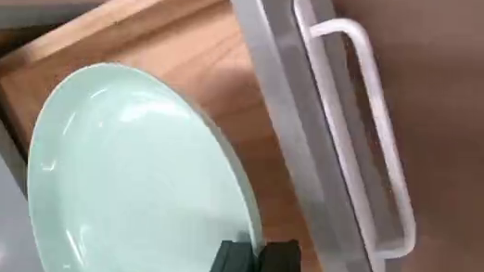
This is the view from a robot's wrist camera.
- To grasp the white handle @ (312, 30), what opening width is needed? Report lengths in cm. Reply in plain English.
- Side to side, the width of the white handle @ (312, 30) is about 3.7 cm.
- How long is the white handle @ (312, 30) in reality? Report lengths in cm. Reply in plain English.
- The object referred to as the white handle @ (312, 30) is roughly 16.4 cm long.
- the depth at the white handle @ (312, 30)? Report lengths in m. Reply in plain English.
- The white handle @ (312, 30) lies at roughly 0.217 m from the camera.
